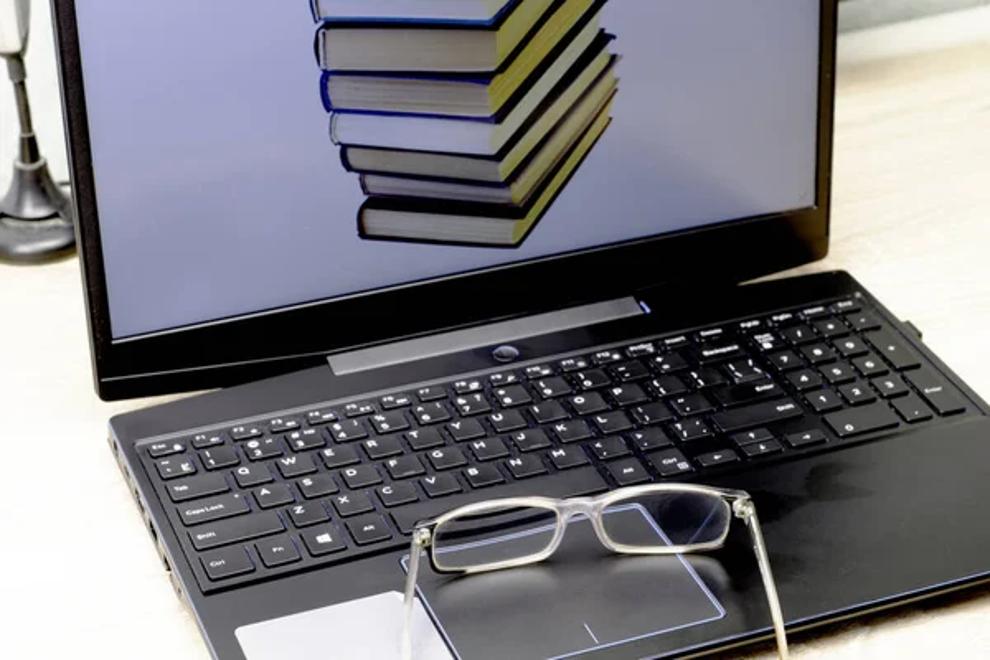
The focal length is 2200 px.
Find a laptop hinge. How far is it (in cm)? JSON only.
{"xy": [482, 337], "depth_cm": 102.0}
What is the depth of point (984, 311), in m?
1.070
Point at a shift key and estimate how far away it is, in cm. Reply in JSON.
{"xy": [236, 530], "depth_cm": 89.1}
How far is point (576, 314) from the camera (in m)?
1.038
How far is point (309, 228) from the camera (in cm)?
98.6
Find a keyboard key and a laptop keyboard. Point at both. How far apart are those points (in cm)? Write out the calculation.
Keyboard key: pixel (513, 489), depth ≈ 92.2 cm
Laptop keyboard: pixel (535, 439), depth ≈ 94.5 cm
Gap across the image ≈ 2.2 cm
Depth gap = 94.5 - 92.2 = 2.3 cm
Distance = sqrt(gap across the image^2 + depth gap^2) = sqrt(2.2^2 + 2.3^2) = 3.2 cm
